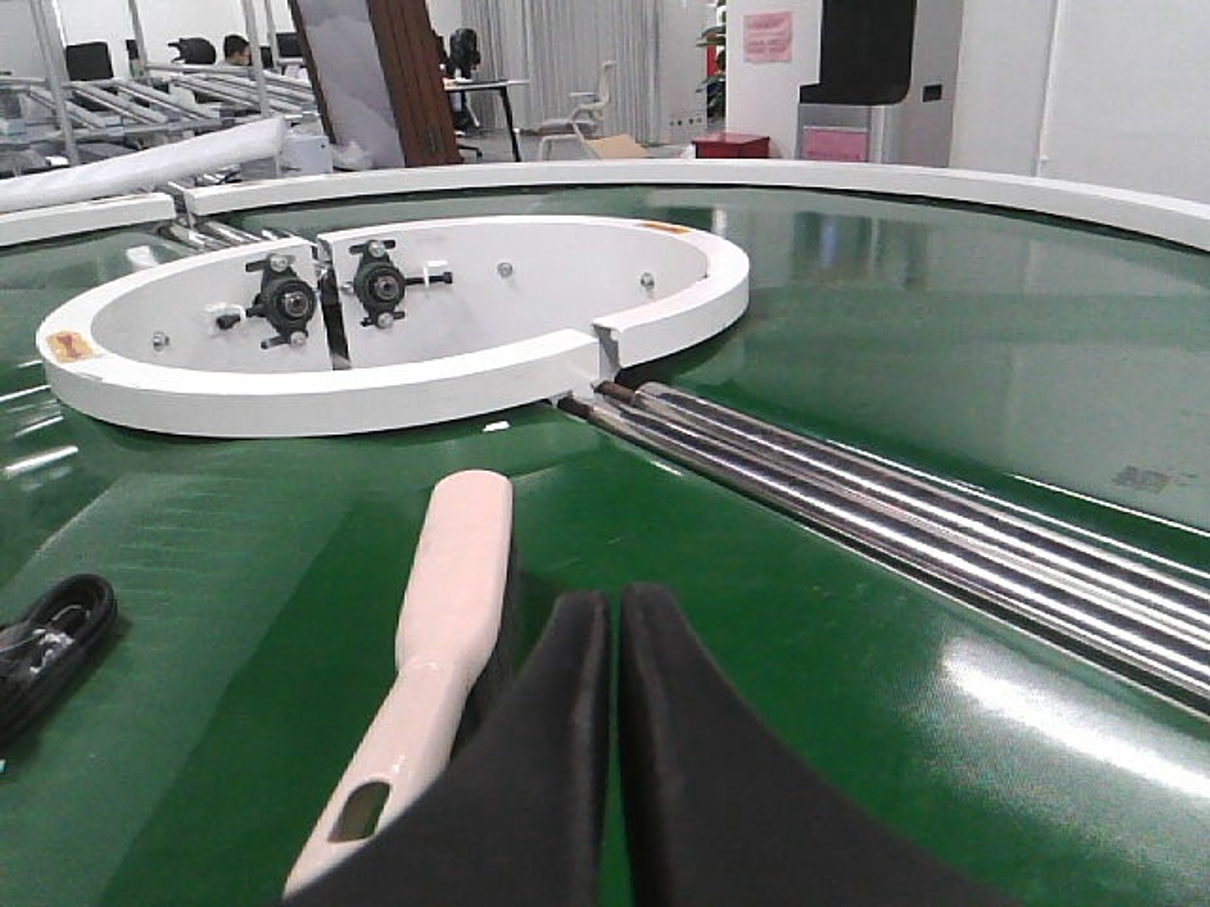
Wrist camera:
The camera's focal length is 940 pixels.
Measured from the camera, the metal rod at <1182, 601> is 42.4 cm away.
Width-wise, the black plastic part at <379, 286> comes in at 5.7 cm.
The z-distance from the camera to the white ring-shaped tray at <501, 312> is 117.8 cm.
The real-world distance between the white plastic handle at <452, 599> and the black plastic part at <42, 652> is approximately 19.1 cm.
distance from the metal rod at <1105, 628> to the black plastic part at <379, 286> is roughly 90.2 cm
